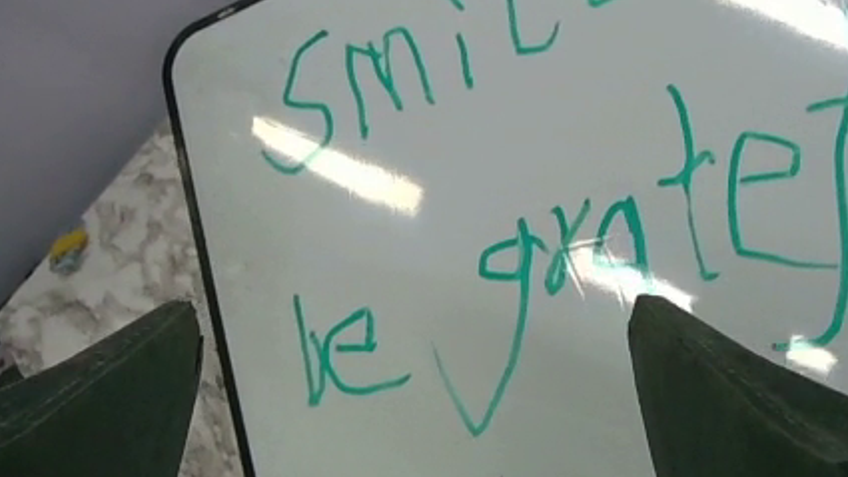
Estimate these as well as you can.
Question: Determine whether the whiteboard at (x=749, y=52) is positioned to the right of the gripper in the frame. Answer yes or no.
Answer: Yes

Question: What's the remaining forward stroke to the whiteboard? (Unit: cm) Digits only.
Answer: 16.5

